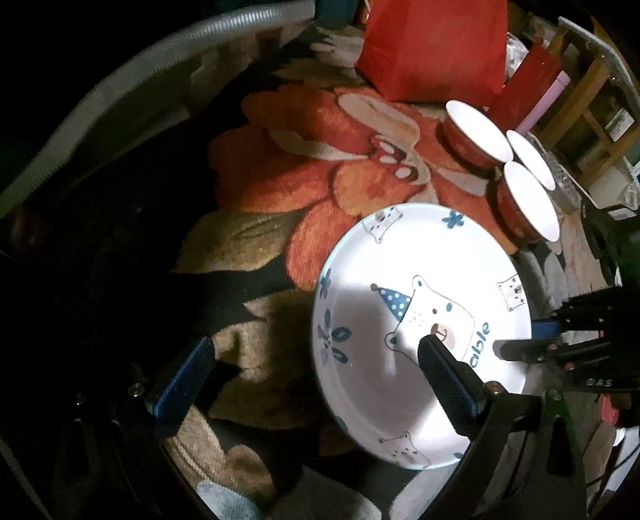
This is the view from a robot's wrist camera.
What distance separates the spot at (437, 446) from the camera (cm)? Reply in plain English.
By my estimate, the spot at (437, 446) is 12.0cm from the camera.
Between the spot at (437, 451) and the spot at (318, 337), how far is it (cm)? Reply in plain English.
The distance from the spot at (318, 337) to the spot at (437, 451) is 11.6cm.
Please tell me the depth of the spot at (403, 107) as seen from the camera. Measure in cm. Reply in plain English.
Seen from the camera, the spot at (403, 107) lies at a depth of 28.7cm.
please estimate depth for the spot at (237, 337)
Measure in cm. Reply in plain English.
In this image, the depth of the spot at (237, 337) is roughly 15.3cm.
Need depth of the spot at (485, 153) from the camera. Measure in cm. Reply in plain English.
The camera sees the spot at (485, 153) at a depth of 21.3cm.
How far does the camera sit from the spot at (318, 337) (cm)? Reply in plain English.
By my estimate, the spot at (318, 337) is 13.4cm from the camera.
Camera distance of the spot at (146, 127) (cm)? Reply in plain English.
In this image, the depth of the spot at (146, 127) is roughly 18.9cm.
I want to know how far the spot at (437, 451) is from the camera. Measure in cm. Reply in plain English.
The depth of the spot at (437, 451) is 11.6cm.
